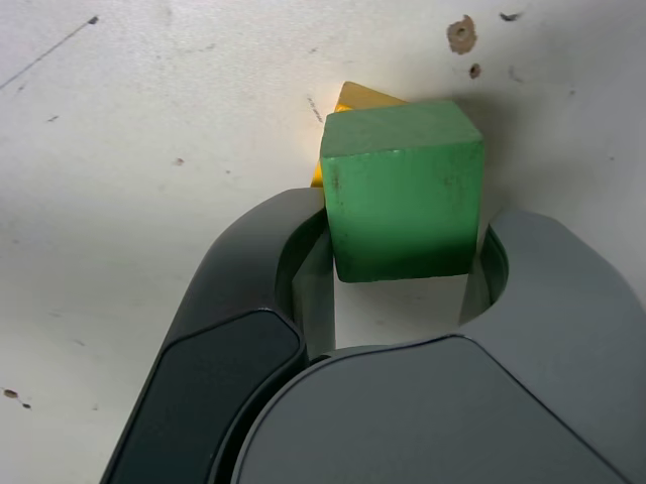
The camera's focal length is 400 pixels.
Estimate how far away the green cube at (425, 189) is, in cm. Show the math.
Real size ≈ 3.7 cm
Edge pixels: (326, 200), (481, 184)
Size in pixels = √((481 − 326)² + (200 − 184)²) = 156 px
Depth = focal length × real size ÷ size in pixels = 400 × 3.7 ÷ 156 = 9.5 cm
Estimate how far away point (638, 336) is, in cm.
6.4
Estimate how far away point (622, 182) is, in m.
0.168
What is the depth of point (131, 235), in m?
0.215
